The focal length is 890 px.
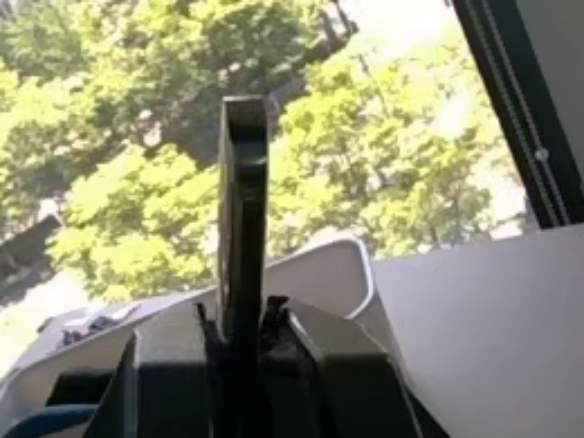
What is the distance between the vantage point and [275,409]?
2.98 inches

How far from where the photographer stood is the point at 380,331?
49.9 cm

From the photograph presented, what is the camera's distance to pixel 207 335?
0.281ft

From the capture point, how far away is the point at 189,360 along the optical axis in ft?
0.262

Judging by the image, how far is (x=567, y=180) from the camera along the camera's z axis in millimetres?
800

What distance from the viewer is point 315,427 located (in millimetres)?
74

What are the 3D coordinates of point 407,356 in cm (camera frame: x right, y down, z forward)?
(7.4, 9.1, 60.6)

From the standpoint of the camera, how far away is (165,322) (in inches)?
3.52

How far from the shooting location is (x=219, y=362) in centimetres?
8.2

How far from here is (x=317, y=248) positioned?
574 mm

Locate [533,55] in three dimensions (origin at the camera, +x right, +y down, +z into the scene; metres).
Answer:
(0.194, -0.133, 0.774)
